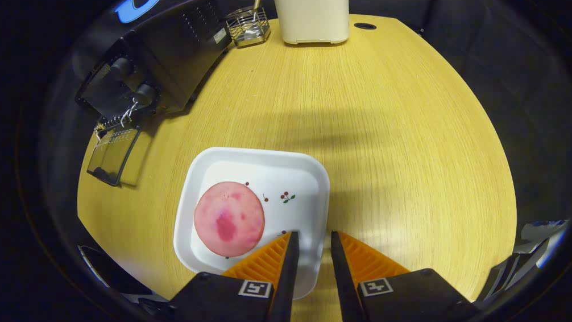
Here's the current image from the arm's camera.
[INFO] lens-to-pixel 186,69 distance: 0.232 meters
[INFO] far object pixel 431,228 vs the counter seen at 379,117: The counter seen at 379,117
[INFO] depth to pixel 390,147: 0.176 meters
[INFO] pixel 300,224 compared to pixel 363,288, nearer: Pixel 363,288
